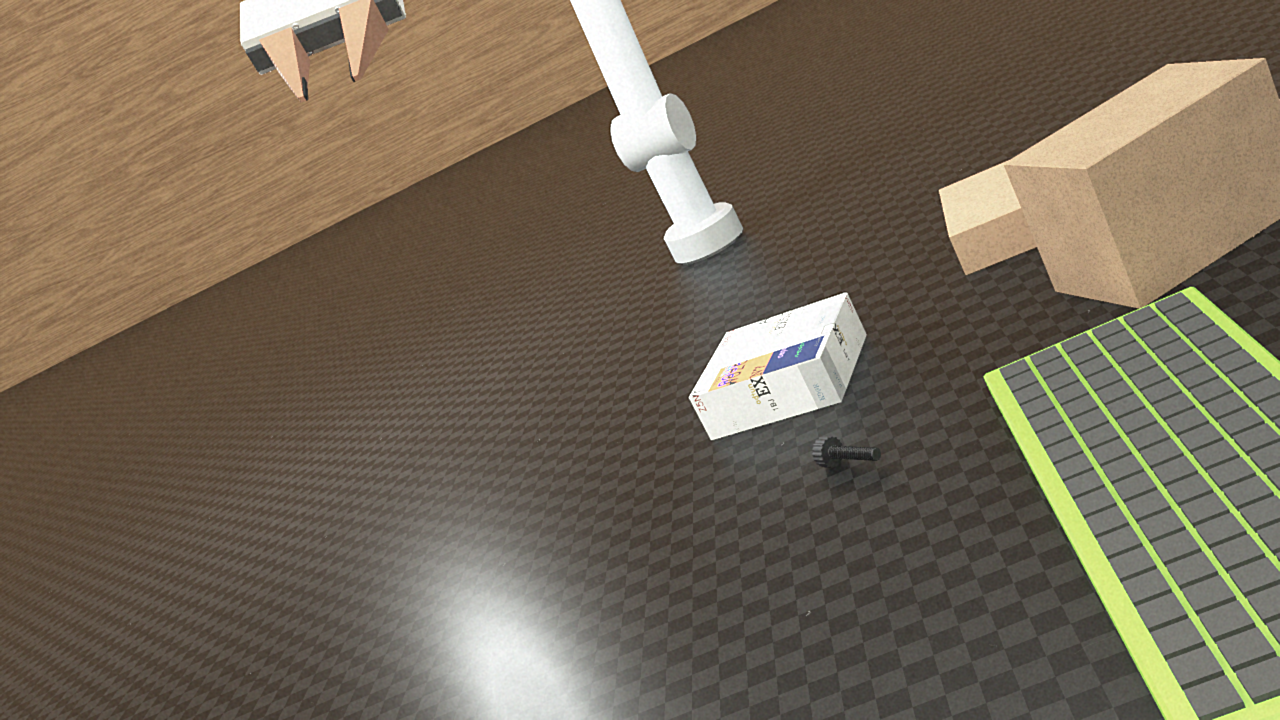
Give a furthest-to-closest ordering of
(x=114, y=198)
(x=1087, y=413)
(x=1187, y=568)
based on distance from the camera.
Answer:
1. (x=114, y=198)
2. (x=1087, y=413)
3. (x=1187, y=568)

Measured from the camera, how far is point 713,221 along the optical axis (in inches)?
53.40

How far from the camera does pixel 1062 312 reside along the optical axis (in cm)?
84.2

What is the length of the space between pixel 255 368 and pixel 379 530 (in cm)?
104.6

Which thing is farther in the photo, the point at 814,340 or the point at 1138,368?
the point at 814,340

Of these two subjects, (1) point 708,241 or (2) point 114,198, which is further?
(2) point 114,198

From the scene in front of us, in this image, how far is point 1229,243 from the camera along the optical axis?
803 millimetres

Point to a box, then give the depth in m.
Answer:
(780, 368), 0.882 m

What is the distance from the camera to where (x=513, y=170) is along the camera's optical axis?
8.823 ft

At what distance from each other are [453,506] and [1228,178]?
0.62 metres

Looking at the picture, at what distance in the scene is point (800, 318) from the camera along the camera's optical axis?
95.0cm

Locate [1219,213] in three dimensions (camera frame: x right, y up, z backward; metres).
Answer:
(0.355, 0.090, -0.797)

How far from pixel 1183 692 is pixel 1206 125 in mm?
431

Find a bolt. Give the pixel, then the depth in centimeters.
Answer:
[836,452], 78.9 centimeters

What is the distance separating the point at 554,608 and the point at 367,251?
1.94 meters

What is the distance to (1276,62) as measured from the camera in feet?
3.52

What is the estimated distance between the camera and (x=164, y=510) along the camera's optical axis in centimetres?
150.8

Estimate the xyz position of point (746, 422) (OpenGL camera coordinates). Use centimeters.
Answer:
(7.5, -4.4, -91.0)

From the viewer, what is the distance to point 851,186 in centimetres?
135.1
